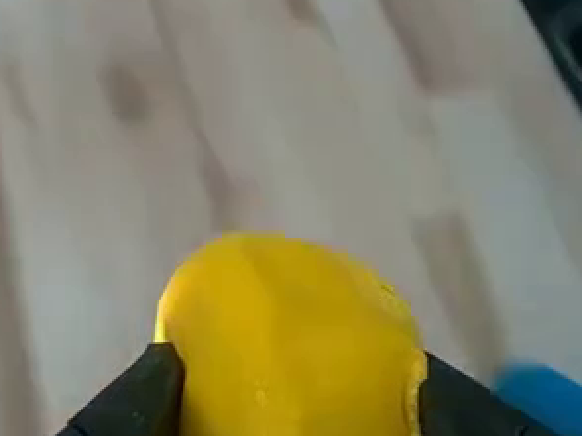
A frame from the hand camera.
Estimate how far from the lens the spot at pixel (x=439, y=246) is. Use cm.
31.8 cm
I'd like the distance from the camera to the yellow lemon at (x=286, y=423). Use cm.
8.4 cm
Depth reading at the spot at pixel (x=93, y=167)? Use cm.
28.7 cm
